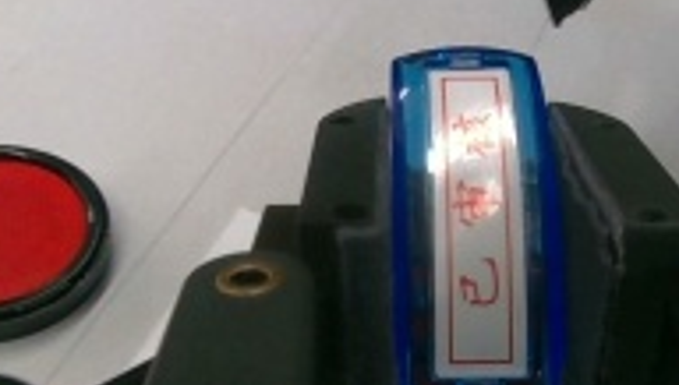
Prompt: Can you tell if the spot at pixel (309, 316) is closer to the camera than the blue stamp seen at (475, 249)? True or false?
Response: True

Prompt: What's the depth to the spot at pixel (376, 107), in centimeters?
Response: 11.8

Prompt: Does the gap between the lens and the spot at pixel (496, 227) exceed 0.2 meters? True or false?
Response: False

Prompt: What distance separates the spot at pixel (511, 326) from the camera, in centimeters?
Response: 9.8

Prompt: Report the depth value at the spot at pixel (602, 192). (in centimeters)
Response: 8.9

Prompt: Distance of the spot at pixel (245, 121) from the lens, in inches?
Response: 12.3

